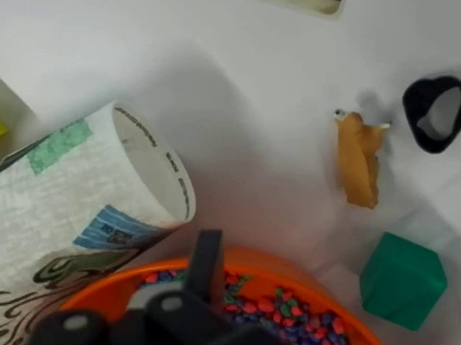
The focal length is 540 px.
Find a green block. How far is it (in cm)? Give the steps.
Pixel: (404, 283)
Edges: (386, 319), (419, 245)
Size in the image = √((419 − 386)² + (319 − 245)²) = 81 px
Physical size ≈ 3.8 cm
Depth = focal length × physical size / size in the image = 540 × 3.8 / 81 = 25.3 cm
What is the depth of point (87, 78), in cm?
25.5
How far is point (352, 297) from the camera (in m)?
0.286
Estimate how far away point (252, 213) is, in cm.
27.3
